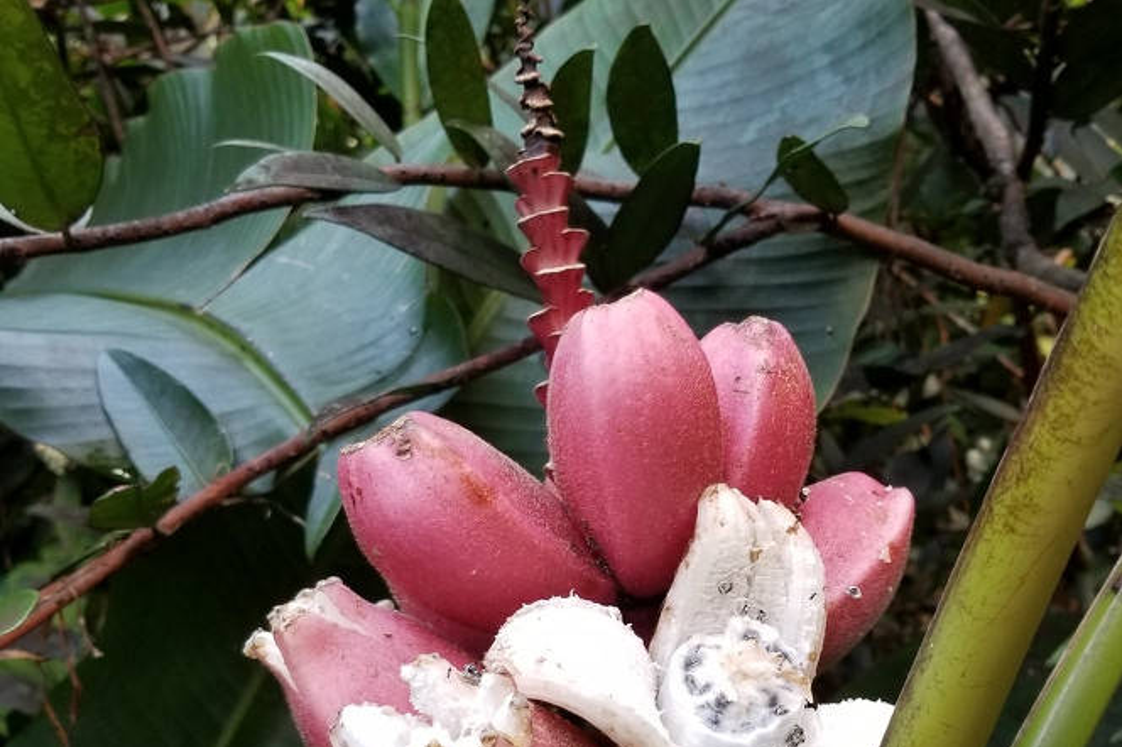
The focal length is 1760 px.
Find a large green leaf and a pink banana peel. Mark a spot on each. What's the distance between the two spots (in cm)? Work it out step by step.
Large green leaf: at (778, 73), depth ≈ 60.3 cm
Pink banana peel: at (636, 435), depth ≈ 37.1 cm
Offset across the image ≈ 15.1 cm
Depth offset = 60.3 − 37.1 = 23.2 cm
Straight-line distance = √(offset across the image² + depth offset²) = √(15.1² + 23.2²) = 27.7 cm
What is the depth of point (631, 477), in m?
0.375
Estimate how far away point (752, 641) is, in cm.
36.8
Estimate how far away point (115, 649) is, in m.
0.591
